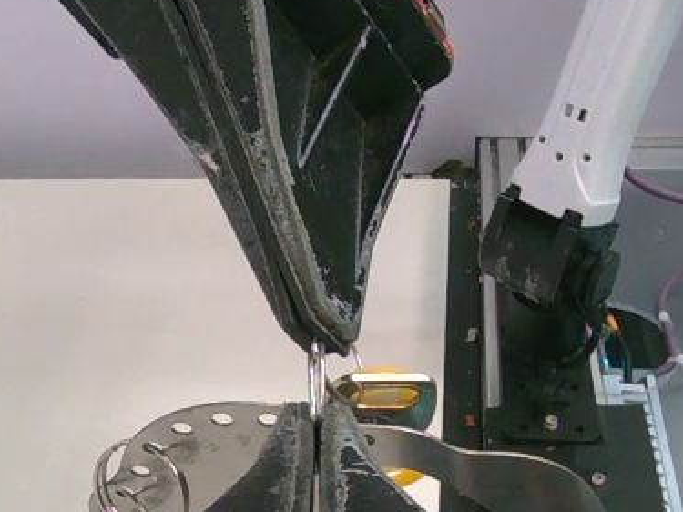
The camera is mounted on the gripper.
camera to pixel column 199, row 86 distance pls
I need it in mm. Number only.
156
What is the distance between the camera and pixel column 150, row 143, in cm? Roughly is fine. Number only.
93
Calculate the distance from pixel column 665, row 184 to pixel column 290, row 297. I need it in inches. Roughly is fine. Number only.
29
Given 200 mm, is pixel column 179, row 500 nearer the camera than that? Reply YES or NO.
YES
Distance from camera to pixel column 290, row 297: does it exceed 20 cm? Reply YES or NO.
NO
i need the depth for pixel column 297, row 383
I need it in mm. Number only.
637
